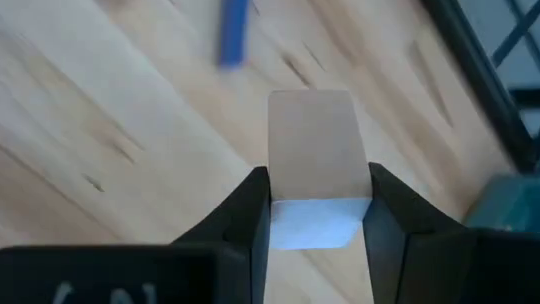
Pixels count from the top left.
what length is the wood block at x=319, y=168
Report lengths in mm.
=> 51 millimeters
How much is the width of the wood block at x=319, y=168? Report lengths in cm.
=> 2.8 centimeters
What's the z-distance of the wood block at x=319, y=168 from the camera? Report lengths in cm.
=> 9.3 centimeters
